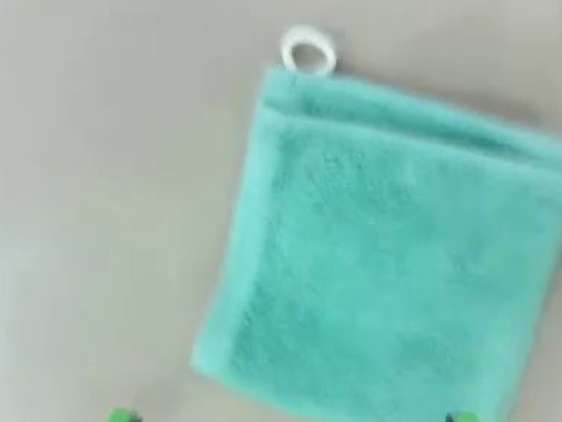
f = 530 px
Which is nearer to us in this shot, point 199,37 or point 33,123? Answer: point 199,37
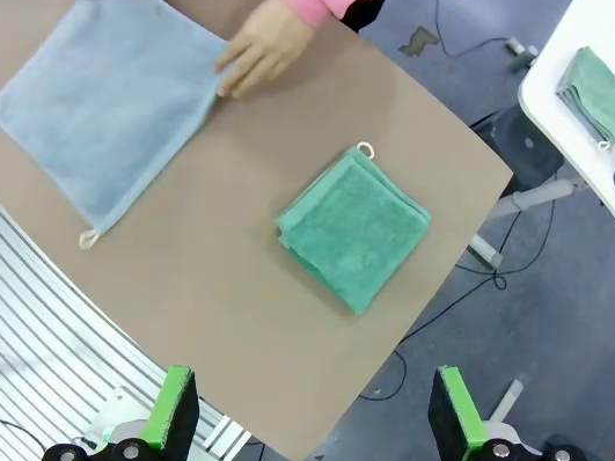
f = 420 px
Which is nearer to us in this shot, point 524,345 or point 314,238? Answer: point 314,238
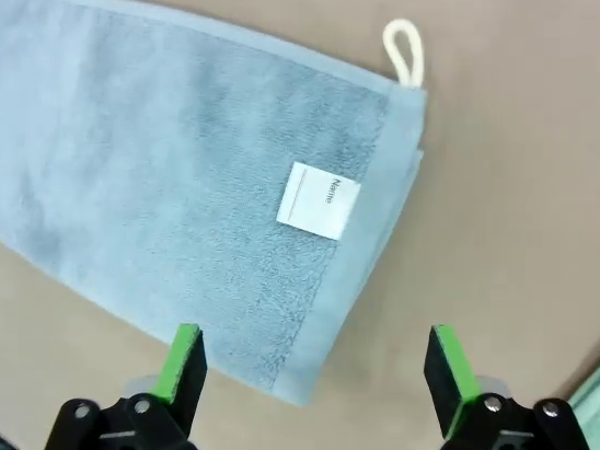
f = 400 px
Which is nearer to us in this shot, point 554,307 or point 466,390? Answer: point 466,390
